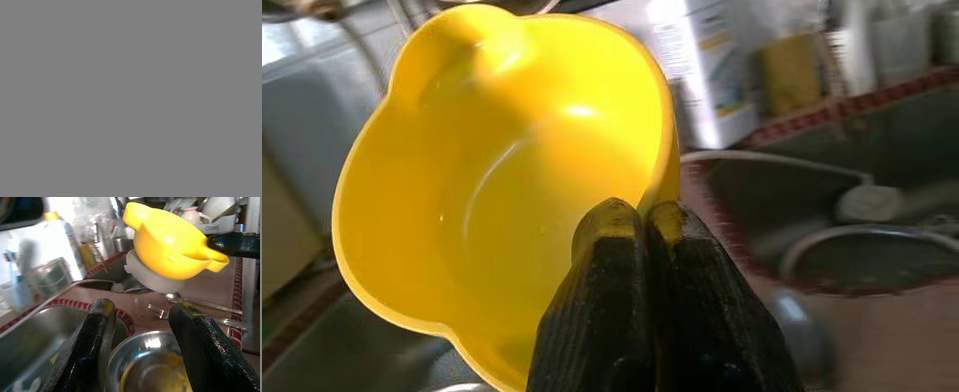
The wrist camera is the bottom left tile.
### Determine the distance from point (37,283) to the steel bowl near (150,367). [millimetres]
398 millimetres

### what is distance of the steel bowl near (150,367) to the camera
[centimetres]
23.6 centimetres

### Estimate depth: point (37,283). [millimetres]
464 millimetres

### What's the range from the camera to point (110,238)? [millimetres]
761 millimetres

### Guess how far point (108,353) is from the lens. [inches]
3.0 inches

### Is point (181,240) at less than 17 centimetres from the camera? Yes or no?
no

